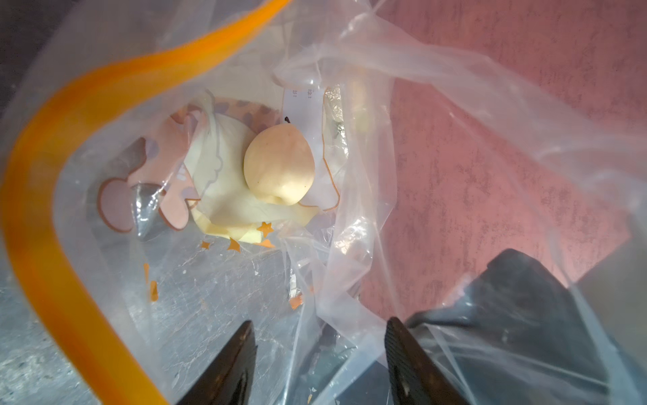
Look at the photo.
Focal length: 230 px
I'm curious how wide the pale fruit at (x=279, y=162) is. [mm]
about 73 millimetres
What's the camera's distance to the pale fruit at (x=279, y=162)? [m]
about 0.221 metres
